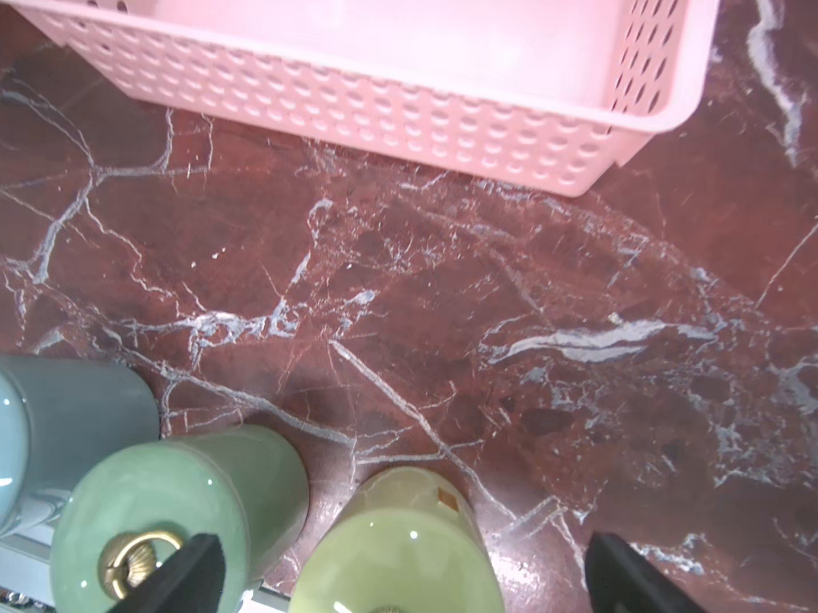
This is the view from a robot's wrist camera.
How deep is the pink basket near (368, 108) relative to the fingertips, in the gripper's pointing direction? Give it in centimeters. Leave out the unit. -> 16.4
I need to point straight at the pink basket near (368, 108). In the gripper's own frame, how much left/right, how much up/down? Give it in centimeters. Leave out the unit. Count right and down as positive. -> -1.9, -9.6
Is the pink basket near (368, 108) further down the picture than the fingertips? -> no
